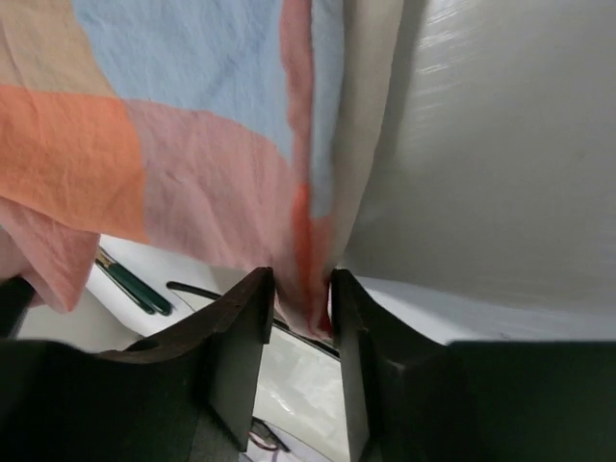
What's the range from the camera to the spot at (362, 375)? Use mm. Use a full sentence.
Judging by eye, the spot at (362, 375) is 68 millimetres from the camera.

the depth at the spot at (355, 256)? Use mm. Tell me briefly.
The spot at (355, 256) is at a depth of 139 millimetres.

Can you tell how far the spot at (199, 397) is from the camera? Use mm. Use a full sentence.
From the lens, the spot at (199, 397) is about 65 millimetres away.

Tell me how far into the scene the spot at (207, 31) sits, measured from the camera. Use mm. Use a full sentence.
The image puts the spot at (207, 31) at a depth of 103 millimetres.

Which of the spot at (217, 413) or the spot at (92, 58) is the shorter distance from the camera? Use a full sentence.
Looking at the spot at (217, 413) and the spot at (92, 58), the camera sits closer to the spot at (217, 413).

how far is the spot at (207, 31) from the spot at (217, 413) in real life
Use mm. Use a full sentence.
A string stretched from the spot at (217, 413) to the spot at (207, 31) would measure 96 millimetres.

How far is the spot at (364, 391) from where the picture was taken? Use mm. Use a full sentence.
The spot at (364, 391) has a depth from the camera of 66 millimetres.

